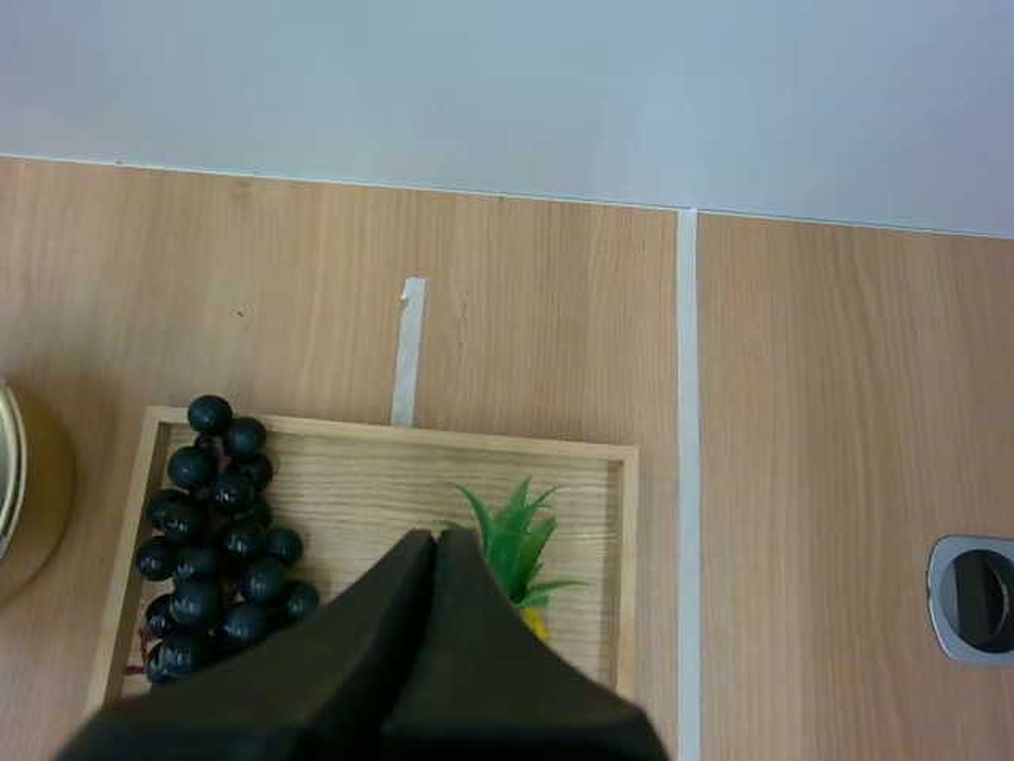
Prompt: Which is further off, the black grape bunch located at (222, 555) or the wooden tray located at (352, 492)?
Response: the wooden tray

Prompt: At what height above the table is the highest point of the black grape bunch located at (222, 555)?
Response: 6.7 centimeters

